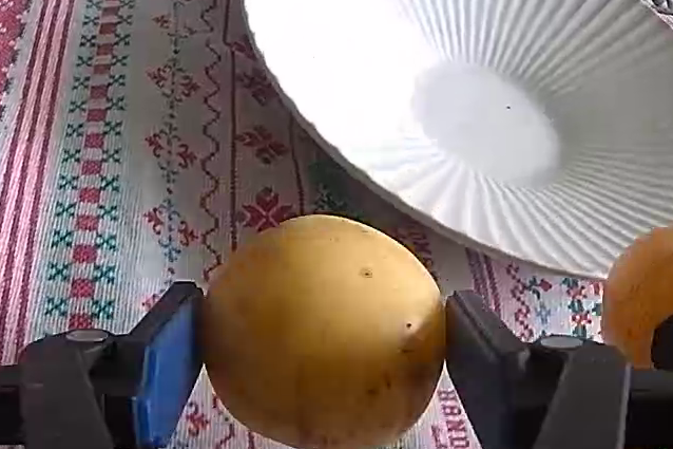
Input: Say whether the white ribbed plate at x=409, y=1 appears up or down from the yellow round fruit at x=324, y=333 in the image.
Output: up
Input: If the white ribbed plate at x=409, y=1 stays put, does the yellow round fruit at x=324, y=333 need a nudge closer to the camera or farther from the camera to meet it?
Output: farther
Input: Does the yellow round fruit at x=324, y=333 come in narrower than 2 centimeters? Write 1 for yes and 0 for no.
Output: 0
